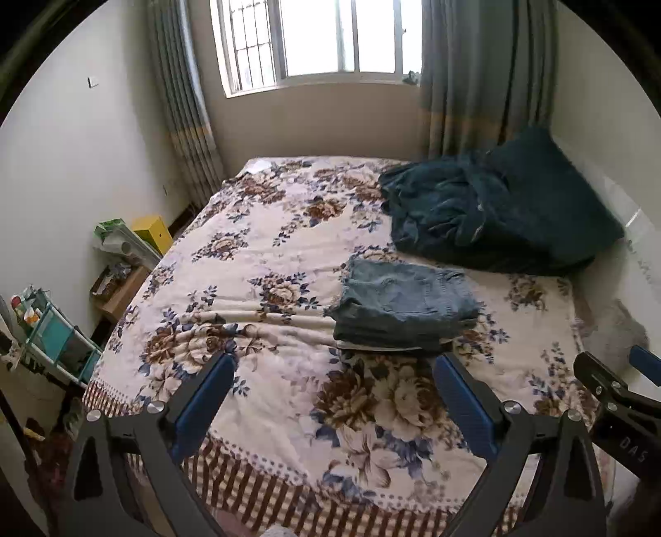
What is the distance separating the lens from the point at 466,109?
1130mm

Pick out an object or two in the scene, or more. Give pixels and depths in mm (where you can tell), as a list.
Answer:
- teal cart [54, 339]
- floral bedspread [265, 264]: 875 mm

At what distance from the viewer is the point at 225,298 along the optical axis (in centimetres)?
77.9

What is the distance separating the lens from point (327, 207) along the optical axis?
3.588 feet

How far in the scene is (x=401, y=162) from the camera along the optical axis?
55.05 inches

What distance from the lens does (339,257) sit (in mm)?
879

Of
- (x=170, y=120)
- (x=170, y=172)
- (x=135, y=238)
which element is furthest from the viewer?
(x=170, y=172)

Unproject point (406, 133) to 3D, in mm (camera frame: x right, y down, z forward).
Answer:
(497, -977, 1438)

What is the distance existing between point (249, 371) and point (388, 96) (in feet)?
5.491

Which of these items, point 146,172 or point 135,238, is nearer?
point 135,238

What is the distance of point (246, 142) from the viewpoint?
172.5 cm

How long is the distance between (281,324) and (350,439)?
0.369 metres

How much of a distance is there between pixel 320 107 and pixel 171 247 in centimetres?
129.3

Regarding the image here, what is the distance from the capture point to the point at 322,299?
29.97 inches

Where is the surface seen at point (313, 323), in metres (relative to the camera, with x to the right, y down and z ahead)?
(-0.051, 0.121, 0.699)

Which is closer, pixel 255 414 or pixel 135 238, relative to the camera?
pixel 255 414

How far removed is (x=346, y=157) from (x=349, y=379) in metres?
1.353

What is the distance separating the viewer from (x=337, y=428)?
0.511m
